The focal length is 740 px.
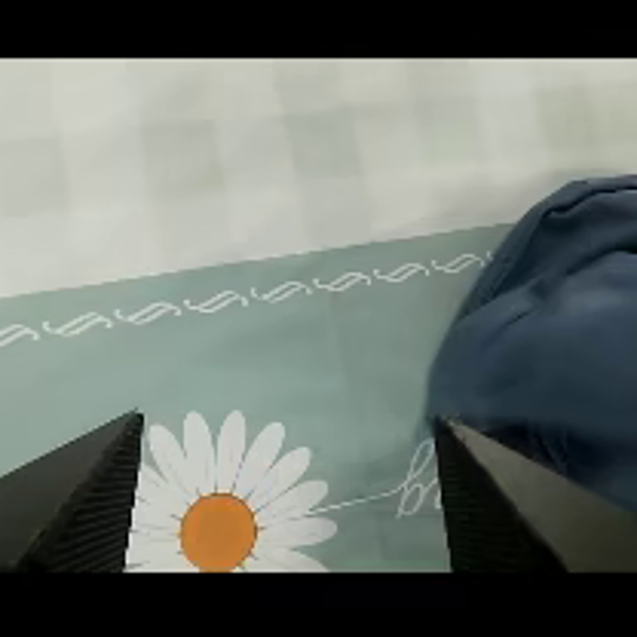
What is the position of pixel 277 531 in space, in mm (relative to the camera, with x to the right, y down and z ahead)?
(-20, 106, 363)

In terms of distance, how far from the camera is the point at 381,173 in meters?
0.412

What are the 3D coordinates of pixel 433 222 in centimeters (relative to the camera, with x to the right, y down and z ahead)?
(6.4, -5.4, 41.6)

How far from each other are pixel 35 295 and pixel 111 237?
0.153ft

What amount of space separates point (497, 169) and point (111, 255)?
225mm

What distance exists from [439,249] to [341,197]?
6.2 centimetres

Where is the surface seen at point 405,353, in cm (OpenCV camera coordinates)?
(4.7, 1.9, 39.8)

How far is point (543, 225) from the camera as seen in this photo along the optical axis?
0.427m

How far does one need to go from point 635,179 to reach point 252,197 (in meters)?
0.236

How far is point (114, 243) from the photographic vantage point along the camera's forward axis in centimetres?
36.6

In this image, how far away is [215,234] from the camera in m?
0.380

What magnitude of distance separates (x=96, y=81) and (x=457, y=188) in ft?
0.672

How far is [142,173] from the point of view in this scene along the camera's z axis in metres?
0.375

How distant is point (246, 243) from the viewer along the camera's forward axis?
15.11 inches

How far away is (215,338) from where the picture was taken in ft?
1.216

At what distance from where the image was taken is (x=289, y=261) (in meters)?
0.388

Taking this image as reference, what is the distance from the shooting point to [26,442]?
33.9 centimetres

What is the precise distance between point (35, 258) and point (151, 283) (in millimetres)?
57
